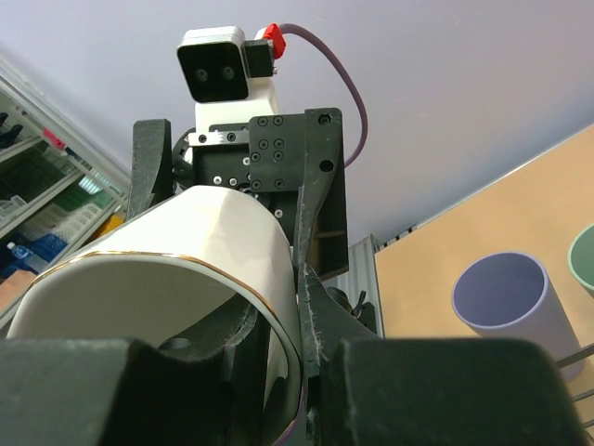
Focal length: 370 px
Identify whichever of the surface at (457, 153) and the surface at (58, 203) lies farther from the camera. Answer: surface at (58, 203)
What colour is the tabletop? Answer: The tabletop is a light tan, wood-like colour.
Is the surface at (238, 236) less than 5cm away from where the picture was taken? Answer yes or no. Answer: No
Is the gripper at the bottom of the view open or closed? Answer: It looks closed around the wall of a mug.
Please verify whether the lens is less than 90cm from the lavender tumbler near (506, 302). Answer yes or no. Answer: Yes
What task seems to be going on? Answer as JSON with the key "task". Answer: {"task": "handling a white mug with two robot grippers, perhaps passing it from one to the other"}
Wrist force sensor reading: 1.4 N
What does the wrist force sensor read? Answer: The wrist force sensor reads 1.4 N.
